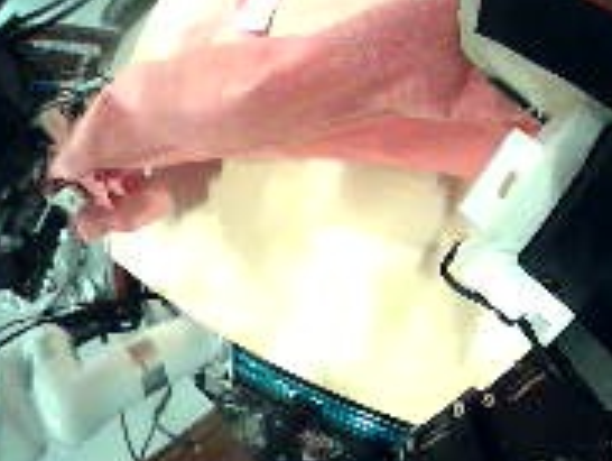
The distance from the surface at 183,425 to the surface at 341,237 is 1.86 m.
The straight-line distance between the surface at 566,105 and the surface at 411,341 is 0.25 m.
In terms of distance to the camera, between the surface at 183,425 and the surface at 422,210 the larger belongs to the surface at 183,425.
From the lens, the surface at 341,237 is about 0.24 m away.
